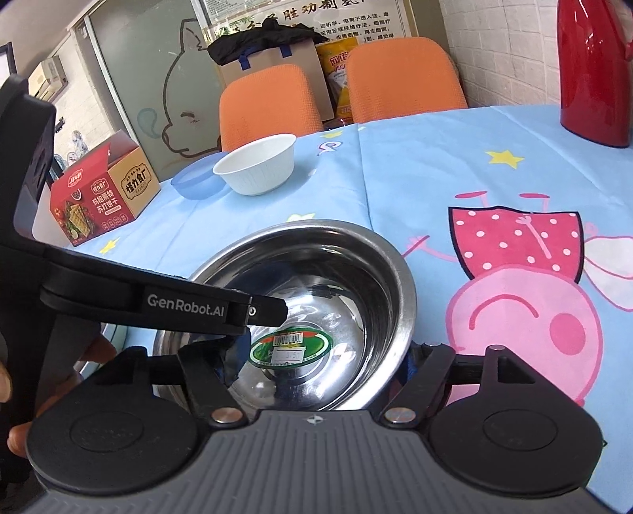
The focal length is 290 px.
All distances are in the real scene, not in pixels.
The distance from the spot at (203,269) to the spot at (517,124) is 45.8 centimetres.
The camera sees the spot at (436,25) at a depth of 91.7 centimetres.
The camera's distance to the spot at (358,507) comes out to 3.2 centimetres.
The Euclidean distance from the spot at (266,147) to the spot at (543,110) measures 49.2 centimetres.
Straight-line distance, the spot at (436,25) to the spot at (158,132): 156.1 centimetres.
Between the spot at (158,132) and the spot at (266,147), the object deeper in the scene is the spot at (158,132).
